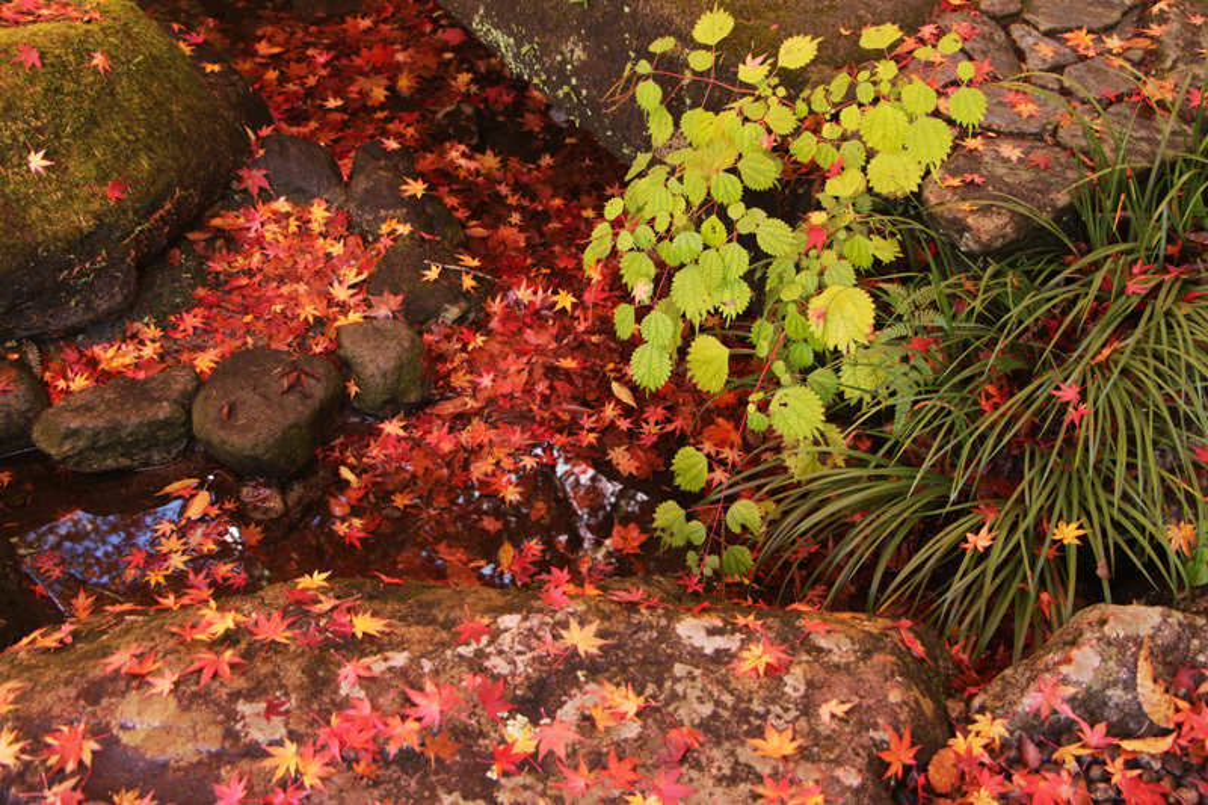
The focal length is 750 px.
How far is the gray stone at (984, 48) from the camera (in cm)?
326.0
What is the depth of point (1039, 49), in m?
3.238
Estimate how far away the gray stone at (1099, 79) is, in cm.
312.9
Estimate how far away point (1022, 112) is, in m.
3.082
